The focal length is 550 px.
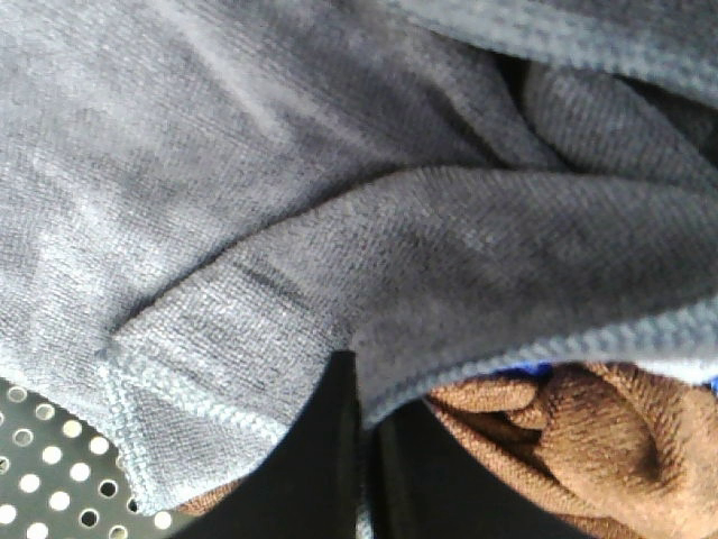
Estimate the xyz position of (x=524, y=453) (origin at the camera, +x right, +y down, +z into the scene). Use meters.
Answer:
(0.051, 0.063, 0.170)

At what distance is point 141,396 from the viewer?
0.16 metres

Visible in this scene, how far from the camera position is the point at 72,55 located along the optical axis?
0.393 feet

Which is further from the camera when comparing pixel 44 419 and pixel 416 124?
pixel 44 419

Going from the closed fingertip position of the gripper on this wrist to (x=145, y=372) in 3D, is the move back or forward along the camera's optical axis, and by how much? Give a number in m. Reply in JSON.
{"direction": "forward", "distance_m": 0.021}

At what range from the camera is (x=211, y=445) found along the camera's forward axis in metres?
0.16

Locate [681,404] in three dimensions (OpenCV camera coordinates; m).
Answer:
(0.080, 0.039, 0.137)

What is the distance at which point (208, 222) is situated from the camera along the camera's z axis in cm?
14.0

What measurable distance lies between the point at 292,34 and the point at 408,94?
0.085 feet

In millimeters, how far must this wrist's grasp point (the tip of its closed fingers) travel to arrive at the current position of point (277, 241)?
39

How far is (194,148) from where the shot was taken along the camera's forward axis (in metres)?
0.13

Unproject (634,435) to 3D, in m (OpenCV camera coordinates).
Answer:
(0.073, 0.050, 0.147)

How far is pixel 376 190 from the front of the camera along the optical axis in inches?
4.80

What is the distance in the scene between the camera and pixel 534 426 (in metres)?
0.17

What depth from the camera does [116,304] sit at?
0.506 feet

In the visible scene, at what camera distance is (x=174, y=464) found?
162 millimetres

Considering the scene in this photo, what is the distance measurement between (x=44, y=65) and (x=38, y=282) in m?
0.06

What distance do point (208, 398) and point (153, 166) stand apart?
6.0cm

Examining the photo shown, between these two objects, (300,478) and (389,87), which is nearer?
(300,478)

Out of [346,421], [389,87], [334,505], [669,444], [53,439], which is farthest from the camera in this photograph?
[53,439]

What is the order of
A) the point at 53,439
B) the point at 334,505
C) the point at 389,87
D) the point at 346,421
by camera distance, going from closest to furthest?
the point at 334,505, the point at 346,421, the point at 389,87, the point at 53,439

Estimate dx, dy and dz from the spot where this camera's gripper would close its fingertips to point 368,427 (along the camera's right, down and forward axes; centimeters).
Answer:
(0.2, -0.1, -2.6)

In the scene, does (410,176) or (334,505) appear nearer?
(334,505)

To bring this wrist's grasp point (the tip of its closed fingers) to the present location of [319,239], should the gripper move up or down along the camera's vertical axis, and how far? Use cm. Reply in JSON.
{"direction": "up", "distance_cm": 3.3}

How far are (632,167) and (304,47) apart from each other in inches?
2.58

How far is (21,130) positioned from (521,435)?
0.16 meters

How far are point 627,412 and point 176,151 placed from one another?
0.438 feet
